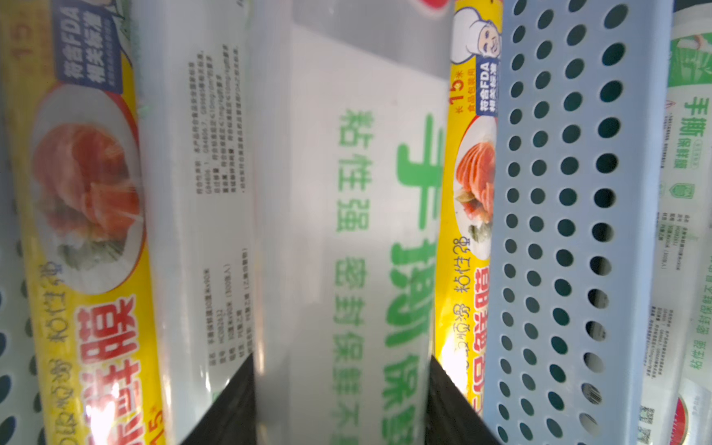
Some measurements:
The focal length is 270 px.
Is the spot at (x=580, y=370) nearer the camera than the spot at (x=411, y=226), or is it the reverse? The spot at (x=411, y=226) is nearer the lens.
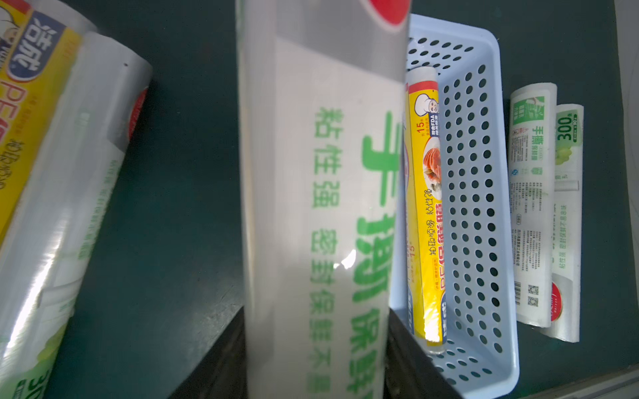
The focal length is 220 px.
Is the spot at (x=184, y=262) nearer the camera than the spot at (x=514, y=87), or is it the reverse? The spot at (x=184, y=262) is nearer the lens.
